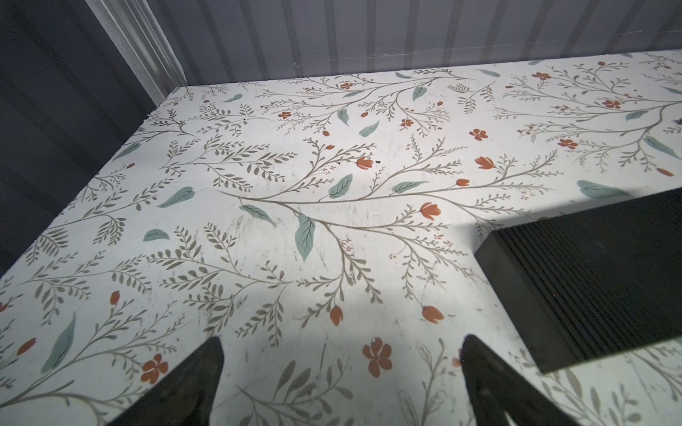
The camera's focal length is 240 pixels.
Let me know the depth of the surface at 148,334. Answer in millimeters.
Its depth is about 150 mm.
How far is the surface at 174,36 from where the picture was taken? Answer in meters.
0.352 m.
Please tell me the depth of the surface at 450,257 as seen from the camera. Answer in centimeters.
Close to 16.1 cm.
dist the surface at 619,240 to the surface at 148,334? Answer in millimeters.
Best guess: 279 mm.
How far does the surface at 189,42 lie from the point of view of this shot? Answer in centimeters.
Estimated at 35.8 cm.
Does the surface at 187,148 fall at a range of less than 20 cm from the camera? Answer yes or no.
no
